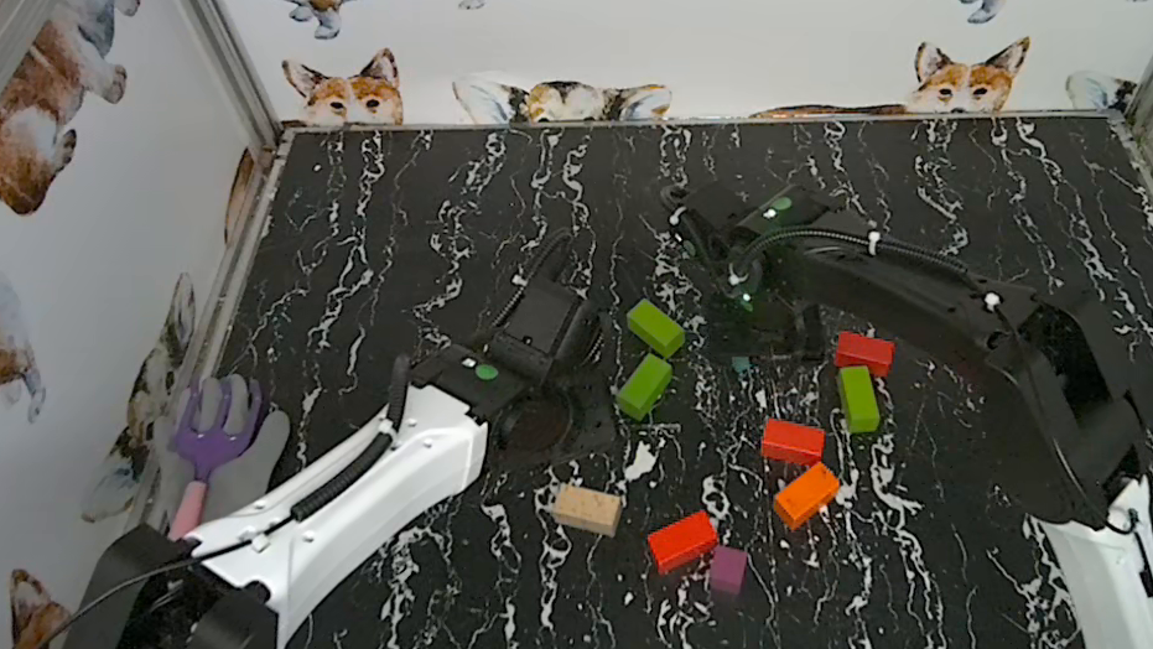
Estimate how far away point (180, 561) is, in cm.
44.4
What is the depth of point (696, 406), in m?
0.978
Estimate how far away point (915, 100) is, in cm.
127.5
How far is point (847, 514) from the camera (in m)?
0.901
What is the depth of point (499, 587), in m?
0.860
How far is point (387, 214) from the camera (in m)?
1.151
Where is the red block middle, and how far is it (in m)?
(788, 442), 0.926 m
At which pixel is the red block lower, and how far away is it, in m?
(676, 545), 0.862 m
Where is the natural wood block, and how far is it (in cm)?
(592, 510), 87.8 cm
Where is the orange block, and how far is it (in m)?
(809, 496), 0.887 m
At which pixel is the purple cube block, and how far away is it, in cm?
(731, 565), 86.7 cm
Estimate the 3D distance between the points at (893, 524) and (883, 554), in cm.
3.1
